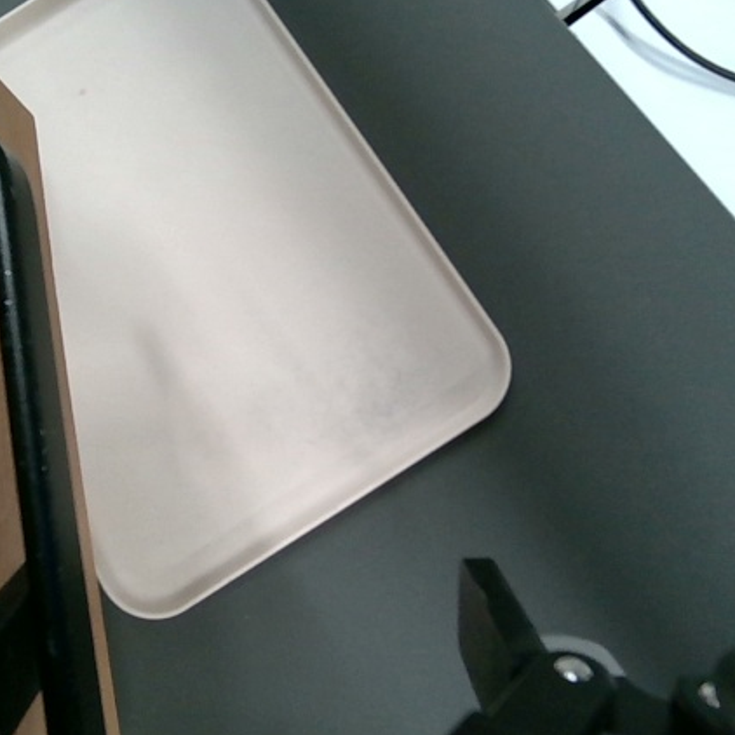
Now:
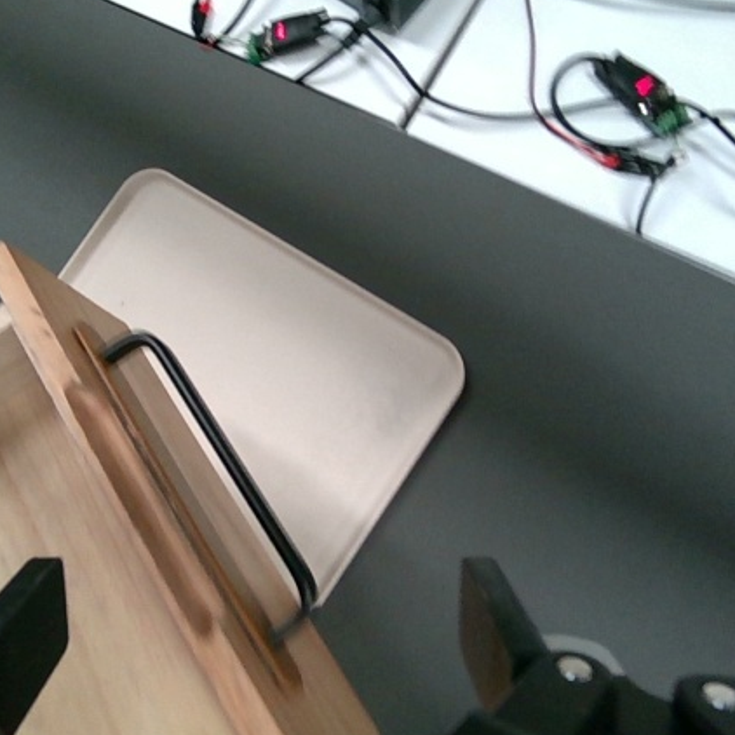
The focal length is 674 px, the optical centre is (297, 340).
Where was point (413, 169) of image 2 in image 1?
[558, 85]
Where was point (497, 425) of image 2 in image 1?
[514, 479]
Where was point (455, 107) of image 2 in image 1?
[656, 23]
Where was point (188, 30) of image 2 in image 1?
out of view
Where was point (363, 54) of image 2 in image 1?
out of view
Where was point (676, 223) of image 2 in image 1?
out of view
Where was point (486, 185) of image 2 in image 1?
[646, 152]
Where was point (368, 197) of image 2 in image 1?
[480, 95]
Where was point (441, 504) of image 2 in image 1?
[395, 549]
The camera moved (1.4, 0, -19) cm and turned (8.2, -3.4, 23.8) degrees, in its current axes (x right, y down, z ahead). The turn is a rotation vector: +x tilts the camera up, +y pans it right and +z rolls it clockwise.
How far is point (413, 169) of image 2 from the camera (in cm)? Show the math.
In image 1: (558, 85)
Lens distortion: small
Corrected for the turn = (558, 85) rotated by (-8.2, 3.4, -23.8) degrees = (486, 97)
Disparity in x = 486 − 413 = 73 px
Pixels from centre = 486 − 297 = 189 px
Depth = (focal length × move right − pixels from centre × move ahead) ÷ disparity = (674 × 1.4 − 189 × (-19)) ÷ 73 = (943.6 − (-3591)) ÷ 73 = 4534.6 ÷ 73 = 62.1 cm
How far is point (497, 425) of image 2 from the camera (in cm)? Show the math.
In image 1: (514, 479)
Lens distortion: small
Corrected for the turn = (514, 479) rotated by (-8.2, 3.4, -23.8) degrees = (626, 470)
Disparity in x = 626 − 497 = 129 px
Pixels from centre = 626 − 297 = 329 px
Depth = (focal length × move right − pixels from centre × move ahead) ÷ disparity = (674 × 1.4 − 329 × (-19)) ÷ 129 = (943.6 − (-6251)) ÷ 129 = 7194.6 ÷ 129 = 55.8 cm
